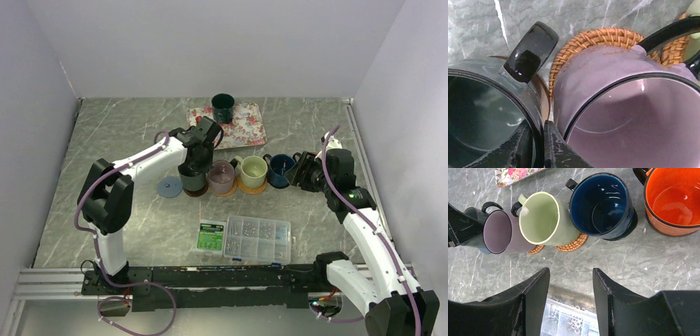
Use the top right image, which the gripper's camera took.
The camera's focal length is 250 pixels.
Prompt: Sideways move to line up with the woven coaster located at (594, 40), please. Use a full sentence.
Response: Relative to the jaws, the side-to-side position of the woven coaster located at (594, 40) is 4.2 centimetres to the right.

Prompt: Along the line the hand is pointing, how far ahead of the fingertips does the woven coaster located at (594, 40) lie? Use a full sentence.
Response: In the gripper's forward direction, the gap from the tips to the woven coaster located at (594, 40) measures 8.1 centimetres.

